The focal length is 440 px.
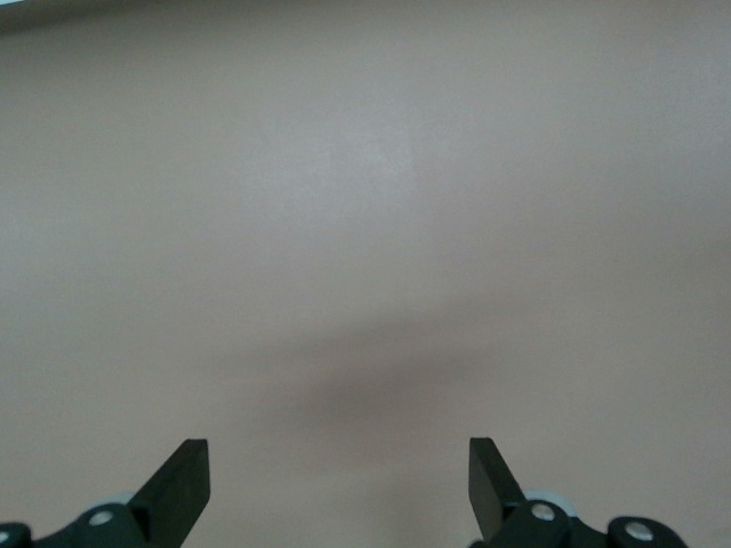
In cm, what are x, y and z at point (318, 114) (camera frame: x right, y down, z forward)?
(-6.7, -21.6, 58.0)

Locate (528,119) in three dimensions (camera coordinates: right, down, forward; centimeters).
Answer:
(21.1, -21.2, 58.5)

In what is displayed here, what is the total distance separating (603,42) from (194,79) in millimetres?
536

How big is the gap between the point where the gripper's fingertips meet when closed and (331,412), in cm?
48.8

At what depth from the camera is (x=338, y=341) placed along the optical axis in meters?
0.620

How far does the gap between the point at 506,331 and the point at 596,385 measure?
0.513 ft

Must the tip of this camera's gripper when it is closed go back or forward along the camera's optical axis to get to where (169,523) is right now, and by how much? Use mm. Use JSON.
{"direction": "back", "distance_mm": 42}

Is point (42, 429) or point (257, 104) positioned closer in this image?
point (257, 104)

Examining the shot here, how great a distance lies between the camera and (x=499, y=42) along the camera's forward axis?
1.875ft

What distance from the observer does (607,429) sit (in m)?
0.641

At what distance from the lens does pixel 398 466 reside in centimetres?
64.4

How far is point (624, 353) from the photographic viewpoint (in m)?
0.627

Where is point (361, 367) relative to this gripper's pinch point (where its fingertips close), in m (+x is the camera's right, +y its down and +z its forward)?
(0.000, 0.062, 0.460)

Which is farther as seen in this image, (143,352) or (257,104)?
(143,352)

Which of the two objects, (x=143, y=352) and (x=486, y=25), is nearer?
(x=486, y=25)

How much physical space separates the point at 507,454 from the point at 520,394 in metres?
0.094

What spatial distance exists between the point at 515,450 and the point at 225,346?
1.457ft

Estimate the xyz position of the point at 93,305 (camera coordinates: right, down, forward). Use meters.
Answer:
(-0.382, 0.037, 0.609)

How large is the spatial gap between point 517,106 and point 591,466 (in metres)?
0.526

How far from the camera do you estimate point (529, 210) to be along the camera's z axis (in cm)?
60.0

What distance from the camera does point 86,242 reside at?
1.960 feet

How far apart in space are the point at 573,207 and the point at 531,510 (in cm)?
57.2

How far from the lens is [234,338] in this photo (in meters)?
0.617

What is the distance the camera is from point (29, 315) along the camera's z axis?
60.9 cm

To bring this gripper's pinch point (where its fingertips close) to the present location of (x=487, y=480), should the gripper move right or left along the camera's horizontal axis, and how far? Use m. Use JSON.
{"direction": "right", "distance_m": 0.044}
